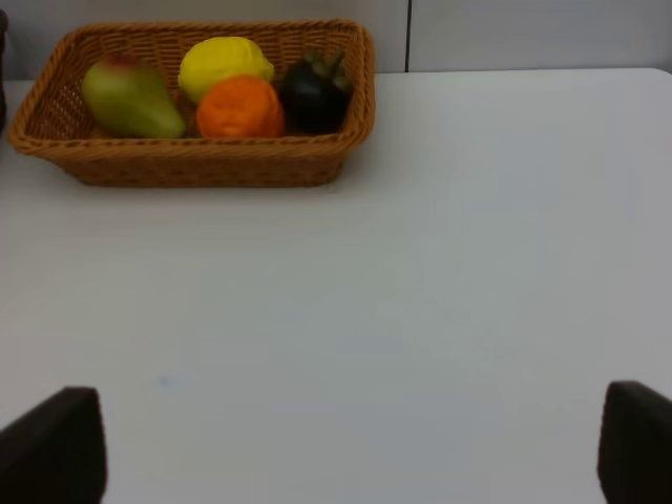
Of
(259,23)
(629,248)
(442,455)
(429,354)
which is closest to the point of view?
(442,455)

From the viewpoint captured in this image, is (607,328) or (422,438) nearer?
(422,438)

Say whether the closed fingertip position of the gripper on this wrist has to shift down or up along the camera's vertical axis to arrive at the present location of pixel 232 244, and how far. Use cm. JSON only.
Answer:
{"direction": "up", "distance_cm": 4.0}

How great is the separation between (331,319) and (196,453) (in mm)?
127

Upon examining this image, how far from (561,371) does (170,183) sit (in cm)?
34.4

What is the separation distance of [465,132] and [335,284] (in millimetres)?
219

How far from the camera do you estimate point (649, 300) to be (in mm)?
450

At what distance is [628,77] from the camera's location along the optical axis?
644 millimetres

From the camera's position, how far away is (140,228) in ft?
1.71

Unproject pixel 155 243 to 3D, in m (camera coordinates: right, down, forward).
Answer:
(-0.143, -0.011, 0.510)

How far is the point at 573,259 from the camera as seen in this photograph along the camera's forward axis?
47.9 centimetres

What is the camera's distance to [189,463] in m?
0.38

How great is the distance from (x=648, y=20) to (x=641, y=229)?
0.25 metres

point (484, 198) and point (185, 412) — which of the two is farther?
point (484, 198)

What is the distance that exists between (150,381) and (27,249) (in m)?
0.17

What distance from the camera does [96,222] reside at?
0.53 meters

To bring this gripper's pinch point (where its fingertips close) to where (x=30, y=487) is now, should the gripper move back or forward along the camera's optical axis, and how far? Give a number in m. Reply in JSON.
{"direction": "back", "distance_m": 0.026}

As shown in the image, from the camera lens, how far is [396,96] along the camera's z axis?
0.64 m

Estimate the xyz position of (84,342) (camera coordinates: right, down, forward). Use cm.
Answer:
(-17.4, 6.0, 44.5)

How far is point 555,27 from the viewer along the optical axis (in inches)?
24.63

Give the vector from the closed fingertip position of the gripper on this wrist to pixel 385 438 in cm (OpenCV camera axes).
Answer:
(2.7, 8.0, 26.7)

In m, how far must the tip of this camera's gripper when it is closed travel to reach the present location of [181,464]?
0.29

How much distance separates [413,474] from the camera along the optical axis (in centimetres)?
37.1

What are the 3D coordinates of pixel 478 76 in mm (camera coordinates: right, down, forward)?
(149, -186, 657)

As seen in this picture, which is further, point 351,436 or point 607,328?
point 607,328

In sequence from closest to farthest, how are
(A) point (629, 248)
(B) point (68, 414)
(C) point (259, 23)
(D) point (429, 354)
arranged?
(B) point (68, 414), (D) point (429, 354), (A) point (629, 248), (C) point (259, 23)

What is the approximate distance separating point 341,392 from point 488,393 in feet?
0.31
